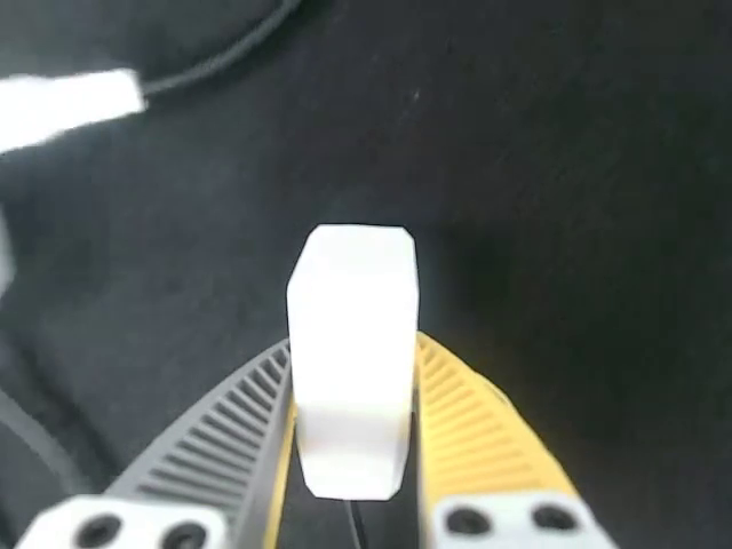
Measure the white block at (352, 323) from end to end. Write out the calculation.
Physical span ≈ 6.0 cm
Opposite edges: (352, 225), (352, 499)
Apparent span = 499 - 225 = 274 px
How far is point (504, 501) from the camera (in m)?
0.076
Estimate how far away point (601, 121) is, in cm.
10.3
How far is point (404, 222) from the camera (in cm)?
11.2
